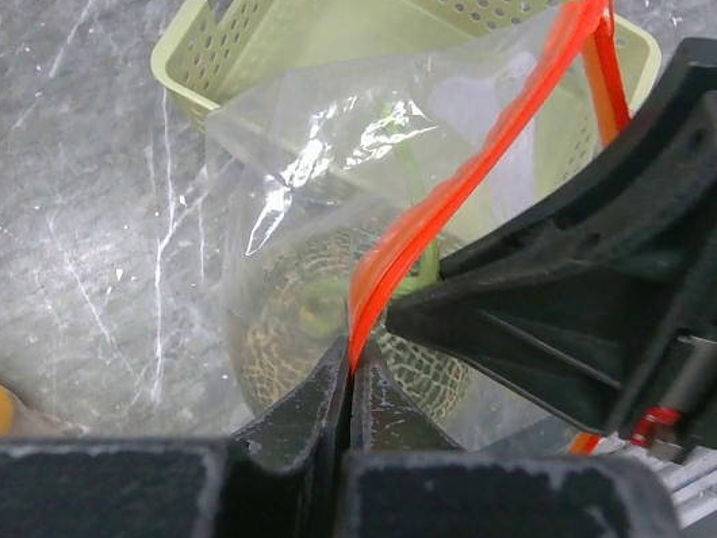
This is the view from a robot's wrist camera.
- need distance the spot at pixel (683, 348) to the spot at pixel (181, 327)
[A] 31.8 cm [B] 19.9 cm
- [A]
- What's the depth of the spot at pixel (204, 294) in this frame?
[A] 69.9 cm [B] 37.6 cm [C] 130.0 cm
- [B]
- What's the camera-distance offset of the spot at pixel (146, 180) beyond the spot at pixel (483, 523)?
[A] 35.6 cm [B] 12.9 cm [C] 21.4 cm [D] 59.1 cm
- [A]
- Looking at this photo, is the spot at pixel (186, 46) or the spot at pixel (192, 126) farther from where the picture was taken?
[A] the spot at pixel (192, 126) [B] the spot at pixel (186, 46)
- [A]
